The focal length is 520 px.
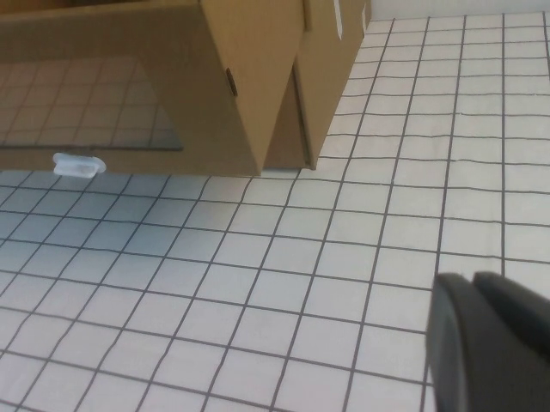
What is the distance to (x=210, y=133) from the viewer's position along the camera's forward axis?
0.31m

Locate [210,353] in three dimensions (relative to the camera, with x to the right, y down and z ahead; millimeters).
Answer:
(-41, 103, 378)

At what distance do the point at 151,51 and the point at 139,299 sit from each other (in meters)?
0.23

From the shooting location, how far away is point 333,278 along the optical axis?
40.4cm

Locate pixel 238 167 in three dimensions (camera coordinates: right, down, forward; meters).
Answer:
(-0.019, -0.028, 0.332)

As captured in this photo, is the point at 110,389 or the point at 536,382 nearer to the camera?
the point at 536,382

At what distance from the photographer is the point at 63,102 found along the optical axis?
1.076 ft

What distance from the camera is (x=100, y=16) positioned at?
0.27 metres

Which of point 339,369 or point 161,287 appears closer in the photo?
point 339,369

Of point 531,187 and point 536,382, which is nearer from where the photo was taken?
point 536,382

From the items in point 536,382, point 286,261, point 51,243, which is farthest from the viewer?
point 51,243

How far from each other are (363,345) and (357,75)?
370 mm

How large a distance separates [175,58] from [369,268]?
22.1 centimetres

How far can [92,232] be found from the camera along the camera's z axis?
0.52 m

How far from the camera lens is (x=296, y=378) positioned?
0.35 metres

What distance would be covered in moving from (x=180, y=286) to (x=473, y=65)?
40.6cm

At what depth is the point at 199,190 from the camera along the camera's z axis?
52.4 cm

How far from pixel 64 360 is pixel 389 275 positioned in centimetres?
25.9

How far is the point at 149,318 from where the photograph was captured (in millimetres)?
416

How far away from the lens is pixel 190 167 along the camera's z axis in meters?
0.35

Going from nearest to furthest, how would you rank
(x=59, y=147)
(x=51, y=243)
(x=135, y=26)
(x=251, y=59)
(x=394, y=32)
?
(x=135, y=26), (x=251, y=59), (x=59, y=147), (x=51, y=243), (x=394, y=32)

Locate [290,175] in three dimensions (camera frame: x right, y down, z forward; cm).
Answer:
(2.2, -3.6, 50.6)

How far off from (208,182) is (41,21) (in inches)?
10.56
